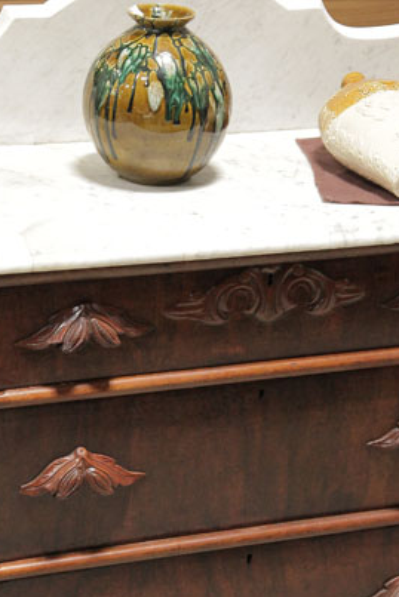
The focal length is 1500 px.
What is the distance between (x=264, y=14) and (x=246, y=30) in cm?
3

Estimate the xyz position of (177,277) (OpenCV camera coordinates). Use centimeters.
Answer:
(-3, -2, 177)

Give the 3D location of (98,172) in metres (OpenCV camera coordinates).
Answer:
(-0.13, -0.17, 1.98)

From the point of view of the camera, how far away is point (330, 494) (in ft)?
6.41

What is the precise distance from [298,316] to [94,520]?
356mm

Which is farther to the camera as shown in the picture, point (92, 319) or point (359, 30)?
point (359, 30)

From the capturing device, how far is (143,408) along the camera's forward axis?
1.82 m

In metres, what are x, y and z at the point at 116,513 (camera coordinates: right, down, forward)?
(-0.10, 0.27, 1.85)

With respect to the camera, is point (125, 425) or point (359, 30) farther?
point (359, 30)

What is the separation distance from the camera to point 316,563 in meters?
1.99

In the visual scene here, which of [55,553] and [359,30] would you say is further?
[359,30]

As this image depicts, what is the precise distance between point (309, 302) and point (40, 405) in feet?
1.16

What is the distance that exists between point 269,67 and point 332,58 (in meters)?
0.10

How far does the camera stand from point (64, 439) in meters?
1.79

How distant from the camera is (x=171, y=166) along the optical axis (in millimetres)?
1882

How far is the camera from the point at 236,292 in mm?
1797

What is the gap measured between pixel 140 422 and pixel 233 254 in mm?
245

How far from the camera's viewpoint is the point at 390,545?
2022mm

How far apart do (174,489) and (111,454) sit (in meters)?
0.10

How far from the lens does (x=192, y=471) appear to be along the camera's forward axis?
187cm

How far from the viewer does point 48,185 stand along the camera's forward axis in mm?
1917
